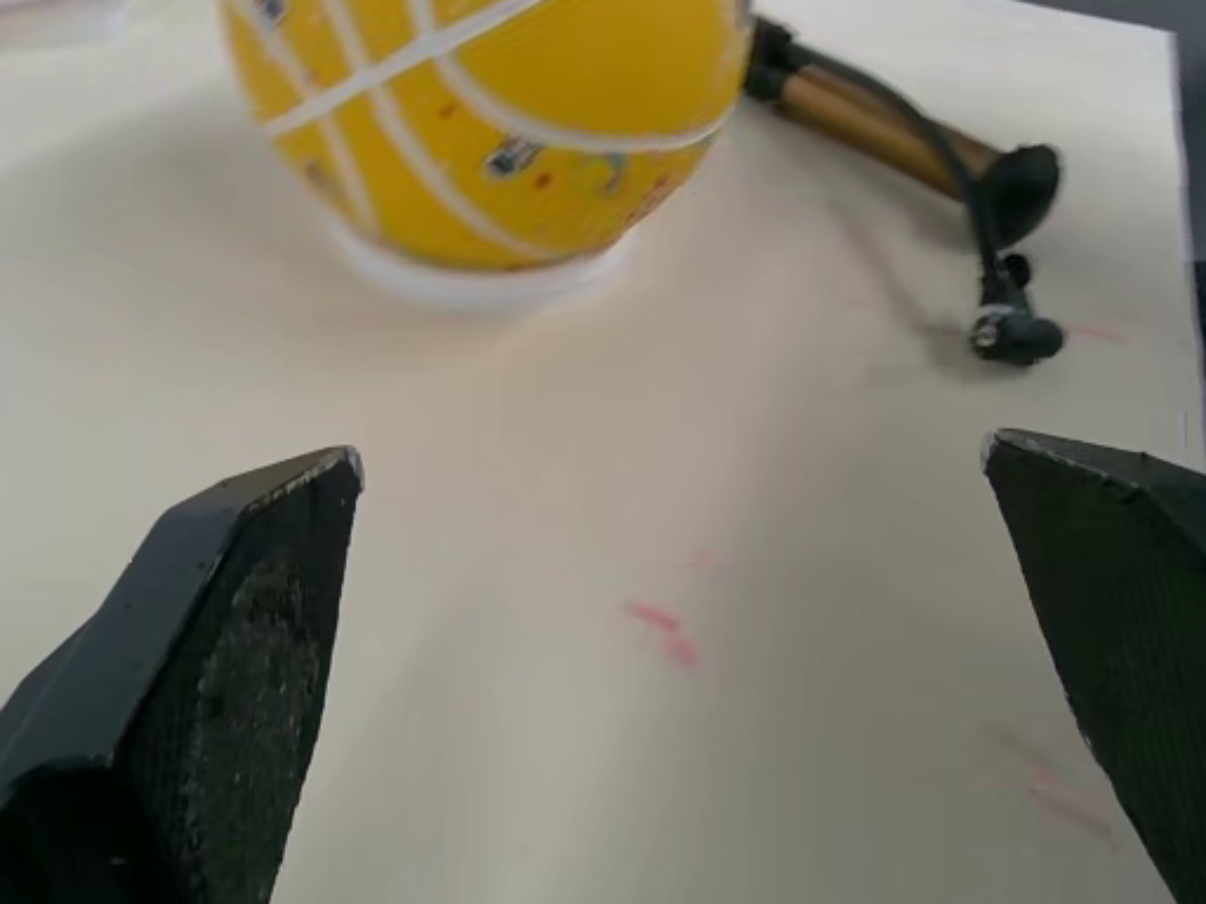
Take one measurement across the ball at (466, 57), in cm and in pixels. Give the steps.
True size ≈ 15.8 cm
Endpoints: (232, 57), (745, 57)
Apparent size = 745 - 232 = 513 px
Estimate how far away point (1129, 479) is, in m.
0.078
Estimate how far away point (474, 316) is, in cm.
32.1
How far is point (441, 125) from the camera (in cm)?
25.2
